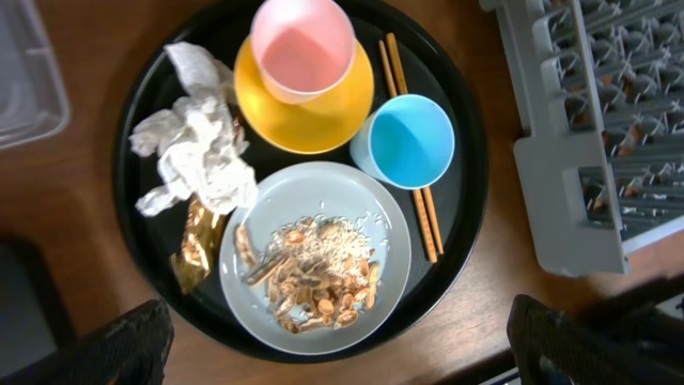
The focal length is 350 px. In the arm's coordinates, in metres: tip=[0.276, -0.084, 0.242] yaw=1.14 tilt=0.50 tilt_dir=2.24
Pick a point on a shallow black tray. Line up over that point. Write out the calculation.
Shallow black tray: at (217, 30)
Going straight down, the gripper lands at: (279, 222)
Offset right in the picture ≈ -0.059 m
Offset up in the picture ≈ 0.180 m
Picture right, in the arm's axes = (cos(yaw), sin(yaw)) = (cos(1.14), sin(1.14)) = (0.418, 0.909)
Picture up, in the arm's axes = (-sin(yaw), cos(yaw)) = (-0.909, 0.418)
Move = offset right · picture right + offset up · picture up = -0.059 · (0.418, 0.909) + 0.180 · (-0.909, 0.418) = (-0.188, 0.022) m
New position = tip + move = (0.276, -0.084) + (-0.188, 0.022) = (0.088, -0.062) m
Distance to move = √((-0.188)² + 0.022²) = 0.189 m
Lined up before moving (within 0.02 m)? 0.189 ≥ 0.02, so no
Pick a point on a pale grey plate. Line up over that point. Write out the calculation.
Pale grey plate: at (312, 188)
Going straight down, the gripper lands at: (279, 222)
Offset right in the picture ≈ 0.032 m
Offset up in the picture ≈ 0.033 m
Picture right, in the arm's axes = (cos(yaw), sin(yaw)) = (cos(1.14), sin(1.14)) = (0.418, 0.909)
Picture up, in the arm's axes = (-sin(yaw), cos(yaw)) = (-0.909, 0.418)
Move = offset right · picture right + offset up · picture up = 0.032 · (0.418, 0.909) + 0.033 · (-0.909, 0.418) = (-0.017, 0.043) m
New position = tip + move = (0.276, -0.084) + (-0.017, 0.043) = (0.259, -0.041) m
Distance to move = √((-0.017)² + 0.043²) = 0.046 m
Lined up before moving (within 0.02 m)? 0.046 ≥ 0.02, so no
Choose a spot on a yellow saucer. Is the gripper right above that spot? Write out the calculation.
Yellow saucer: at (310, 127)
Going straight down, the gripper lands at: (279, 222)
Offset right in the picture ≈ 0.026 m
Offset up in the picture ≈ 0.090 m
Picture right, in the arm's axes = (cos(yaw), sin(yaw)) = (cos(1.14), sin(1.14)) = (0.418, 0.909)
Picture up, in the arm's axes = (-sin(yaw), cos(yaw)) = (-0.909, 0.418)
Move = offset right · picture right + offset up · picture up = 0.026 · (0.418, 0.909) + 0.090 · (-0.909, 0.418) = (-0.071, 0.061) m
New position = tip + move = (0.276, -0.084) + (-0.071, 0.061) = (0.205, -0.023) m
Distance to move = √((-0.071)² + 0.061²) = 0.094 m
Lined up (within 0.02 m)? 0.094 ≥ 0.02, so no
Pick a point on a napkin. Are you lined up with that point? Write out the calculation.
Napkin: at (188, 133)
Going straight down, the gripper lands at: (279, 222)
Offset right in the picture ≈ -0.076 m
Offset up in the picture ≈ 0.077 m
Picture right, in the arm's axes = (cos(yaw), sin(yaw)) = (cos(1.14), sin(1.14)) = (0.418, 0.909)
Picture up, in the arm's axes = (-sin(yaw), cos(yaw)) = (-0.909, 0.418)
Move = offset right · picture right + offset up · picture up = -0.076 · (0.418, 0.909) + 0.077 · (-0.909, 0.418) = (-0.102, -0.037) m
New position = tip + move = (0.276, -0.084) + (-0.102, -0.037) = (0.174, -0.121) m
Distance to move = √((-0.102)² + (-0.037)²) = 0.109 m
Lined up (within 0.02 m)? 0.109 ≥ 0.02, so no
